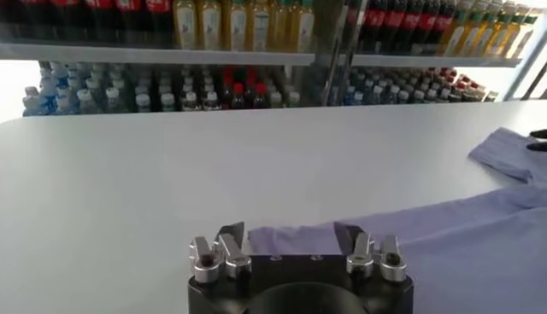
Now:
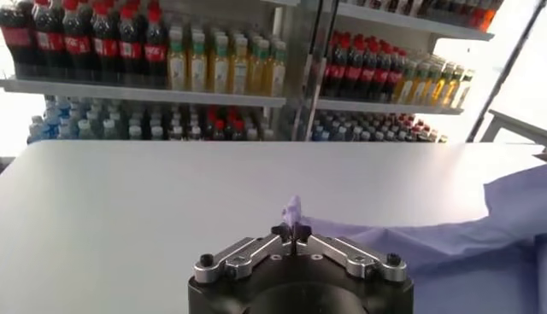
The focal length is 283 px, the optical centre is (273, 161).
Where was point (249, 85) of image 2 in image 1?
[271, 40]
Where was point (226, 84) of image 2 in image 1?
[245, 40]
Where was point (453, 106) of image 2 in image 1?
[508, 56]
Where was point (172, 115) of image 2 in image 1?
[183, 80]
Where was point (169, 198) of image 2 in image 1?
[195, 199]
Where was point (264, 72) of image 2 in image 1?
[289, 22]
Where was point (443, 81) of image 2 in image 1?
[499, 25]
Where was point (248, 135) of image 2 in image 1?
[271, 100]
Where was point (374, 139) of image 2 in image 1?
[413, 99]
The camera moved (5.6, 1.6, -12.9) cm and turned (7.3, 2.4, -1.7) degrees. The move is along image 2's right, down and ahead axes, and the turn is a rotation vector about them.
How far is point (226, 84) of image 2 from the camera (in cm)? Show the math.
Match in image 1: (245, 40)
Lens distortion: small
Corrected for the turn = (245, 40) rotated by (-7.3, -2.4, 1.7) degrees = (237, 79)
Parallax in x = 237 - 226 = 11 px
Pixels from centre = 237 - 273 = -36 px
Depth = (focal length * move right - pixels from centre * move ahead) / parallax = (283 * 5.6 - (-36) * (-12.9)) / 11 = (1584.8 - 464.4) / 11 = 1120.4 / 11 = 101.9 cm
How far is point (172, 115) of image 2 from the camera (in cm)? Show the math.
Match in image 1: (183, 80)
Lens distortion: small
Corrected for the turn = (183, 80) rotated by (-7.3, -2.4, 1.7) degrees = (174, 114)
Parallax in x = 174 - 172 = 2 px, too small to triangulate
Depth by eye ≈ 115.1 cm
